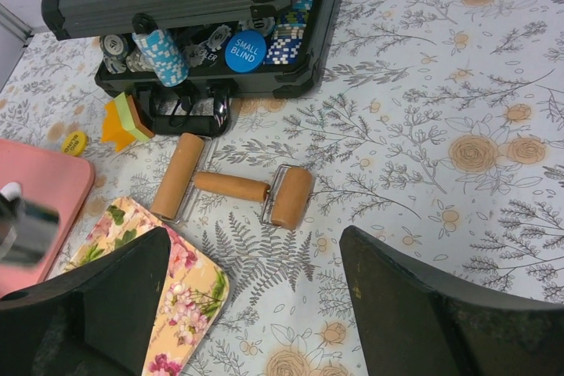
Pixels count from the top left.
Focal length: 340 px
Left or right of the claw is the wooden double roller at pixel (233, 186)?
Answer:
Left.
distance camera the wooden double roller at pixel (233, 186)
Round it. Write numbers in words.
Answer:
Thirty-seven centimetres.
